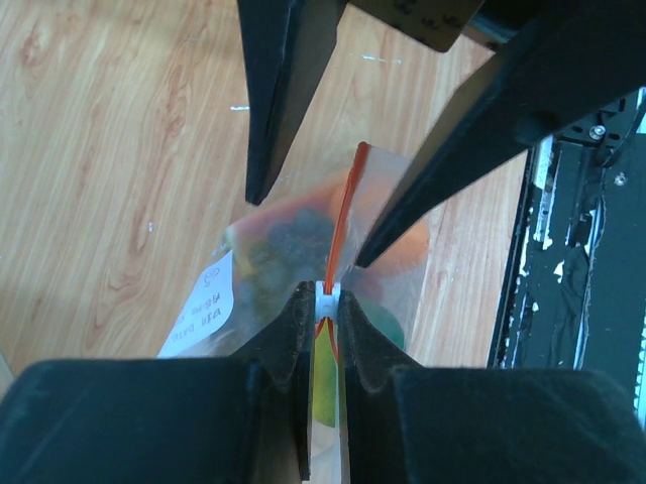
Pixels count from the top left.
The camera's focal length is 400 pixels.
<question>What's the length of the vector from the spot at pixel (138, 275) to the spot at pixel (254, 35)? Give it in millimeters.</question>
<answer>Roughly 352mm</answer>
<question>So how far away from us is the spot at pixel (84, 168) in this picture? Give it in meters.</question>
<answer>Roughly 0.411m</answer>
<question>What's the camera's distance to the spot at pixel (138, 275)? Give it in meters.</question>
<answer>Roughly 0.391m</answer>
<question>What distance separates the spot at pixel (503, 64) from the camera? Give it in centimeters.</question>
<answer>Roughly 8.3cm</answer>
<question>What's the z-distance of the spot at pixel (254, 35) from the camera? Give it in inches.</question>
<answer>Roughly 3.7in</answer>
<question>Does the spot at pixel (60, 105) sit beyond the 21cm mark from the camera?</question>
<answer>Yes</answer>
